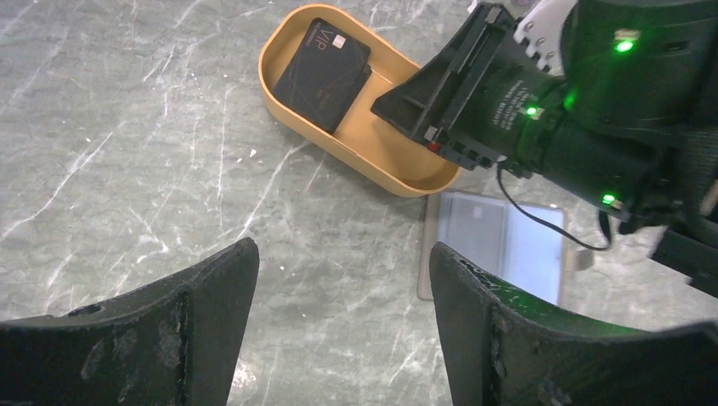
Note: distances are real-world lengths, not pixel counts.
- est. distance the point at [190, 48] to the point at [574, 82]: 29.5 cm
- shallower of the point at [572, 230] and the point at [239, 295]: The point at [239, 295]
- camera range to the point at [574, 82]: 16.3 cm
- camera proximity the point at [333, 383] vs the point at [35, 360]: The point at [35, 360]
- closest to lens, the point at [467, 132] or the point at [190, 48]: The point at [467, 132]
